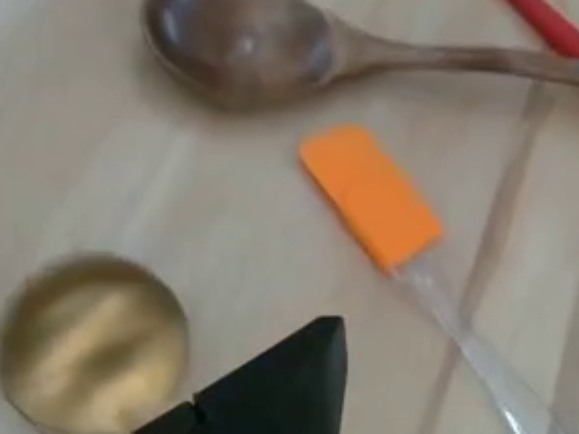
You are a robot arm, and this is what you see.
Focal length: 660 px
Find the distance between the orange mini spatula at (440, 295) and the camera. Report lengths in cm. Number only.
24.3
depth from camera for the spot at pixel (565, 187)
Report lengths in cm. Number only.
27.4
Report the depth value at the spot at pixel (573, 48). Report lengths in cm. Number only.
29.7
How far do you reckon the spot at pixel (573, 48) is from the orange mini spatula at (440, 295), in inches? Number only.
5.8
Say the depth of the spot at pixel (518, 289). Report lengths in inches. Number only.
9.9
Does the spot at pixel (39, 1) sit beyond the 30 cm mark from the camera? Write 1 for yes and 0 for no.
0
